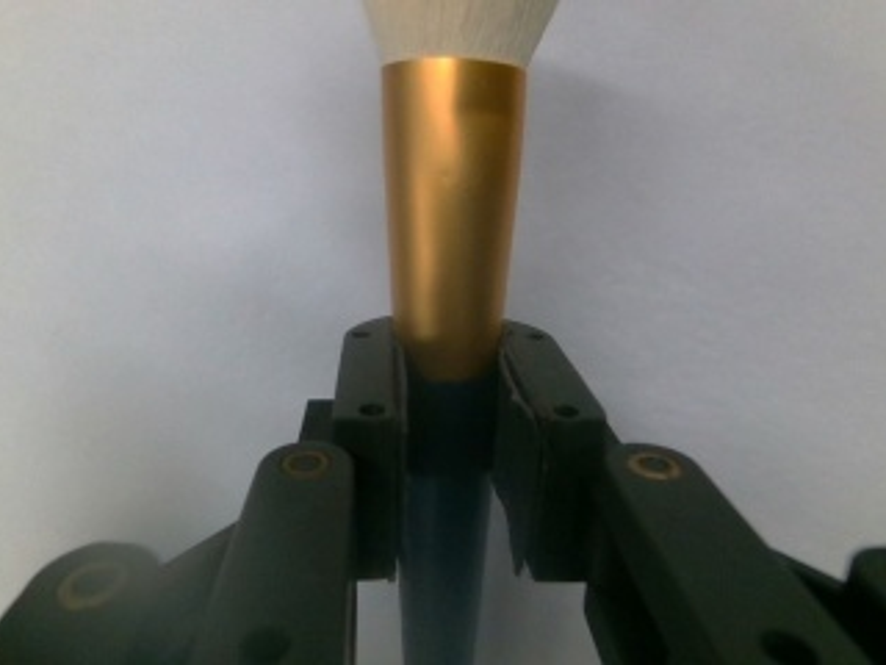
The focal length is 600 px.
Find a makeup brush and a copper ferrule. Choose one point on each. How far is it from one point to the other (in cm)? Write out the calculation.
Makeup brush: pixel (458, 45), depth ≈ 7.5 cm
Copper ferrule: pixel (452, 98), depth ≈ 7.6 cm
Offset in the image plane ≈ 0.6 cm
Depth offset = 7.6 − 7.5 = 0.1 cm
Total distance = √(offset in the image plane² + depth offset²) = √(0.6² + 0.1²) = 0.6 cm
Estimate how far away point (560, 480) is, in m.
0.075
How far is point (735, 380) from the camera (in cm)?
12.8
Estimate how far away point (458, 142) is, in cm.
7.8
